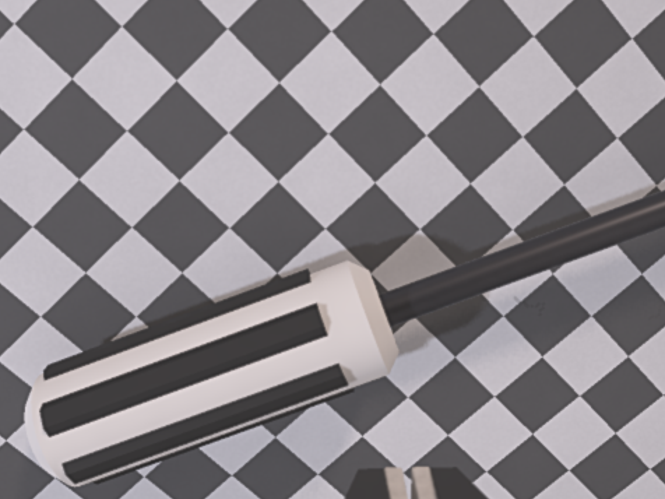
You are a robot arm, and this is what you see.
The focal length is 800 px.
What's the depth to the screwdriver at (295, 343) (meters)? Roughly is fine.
Approximately 0.13 meters.

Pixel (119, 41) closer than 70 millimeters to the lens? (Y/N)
N.

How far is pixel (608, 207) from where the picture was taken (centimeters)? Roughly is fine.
Approximately 15 centimeters.

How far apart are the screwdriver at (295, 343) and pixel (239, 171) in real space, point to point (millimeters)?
Approximately 34 millimeters.

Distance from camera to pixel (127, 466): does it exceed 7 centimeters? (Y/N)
Y.

